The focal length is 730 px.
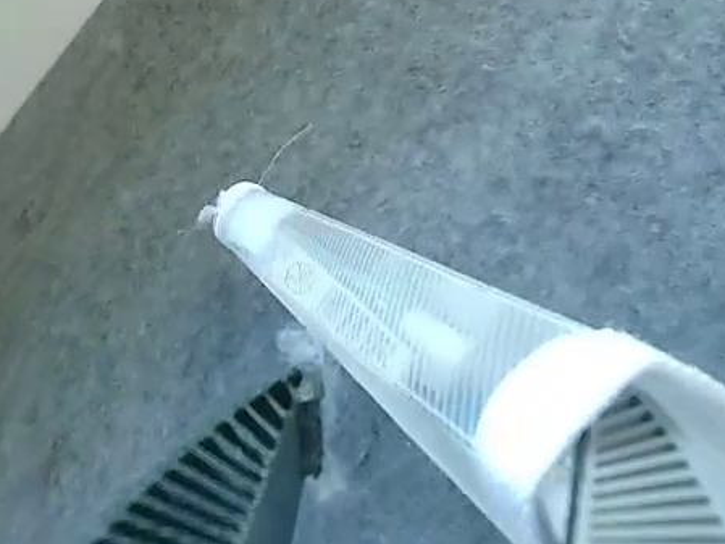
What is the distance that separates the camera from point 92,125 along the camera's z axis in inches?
17.68

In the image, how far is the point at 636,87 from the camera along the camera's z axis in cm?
32.5

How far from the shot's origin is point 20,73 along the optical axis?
45.5 centimetres

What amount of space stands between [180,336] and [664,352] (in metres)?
0.235

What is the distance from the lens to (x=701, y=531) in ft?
0.267

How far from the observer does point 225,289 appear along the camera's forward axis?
1.251 ft

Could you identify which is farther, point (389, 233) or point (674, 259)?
point (389, 233)

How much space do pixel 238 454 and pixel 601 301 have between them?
0.237 m

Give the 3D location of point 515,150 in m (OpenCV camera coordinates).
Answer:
(0.071, -0.056, 0.338)

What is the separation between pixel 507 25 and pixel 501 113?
4.8 centimetres

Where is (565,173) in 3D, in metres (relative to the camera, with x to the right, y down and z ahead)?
(0.091, -0.044, 0.326)

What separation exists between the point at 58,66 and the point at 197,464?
442 millimetres

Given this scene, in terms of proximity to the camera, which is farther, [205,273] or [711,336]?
[205,273]

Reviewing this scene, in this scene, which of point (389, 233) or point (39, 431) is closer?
point (389, 233)

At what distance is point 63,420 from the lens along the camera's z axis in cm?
39.9

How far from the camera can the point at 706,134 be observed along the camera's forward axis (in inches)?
12.17

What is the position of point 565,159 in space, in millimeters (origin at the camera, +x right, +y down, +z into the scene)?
(91, -51, 328)

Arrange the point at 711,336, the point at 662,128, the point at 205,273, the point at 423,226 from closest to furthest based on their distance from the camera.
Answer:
the point at 711,336, the point at 662,128, the point at 423,226, the point at 205,273

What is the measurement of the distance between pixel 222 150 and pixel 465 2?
0.152 metres

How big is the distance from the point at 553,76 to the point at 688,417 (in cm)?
27.3

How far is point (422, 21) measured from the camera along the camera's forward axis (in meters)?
0.377

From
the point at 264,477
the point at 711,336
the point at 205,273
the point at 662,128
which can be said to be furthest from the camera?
the point at 205,273

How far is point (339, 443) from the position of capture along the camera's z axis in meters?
0.335
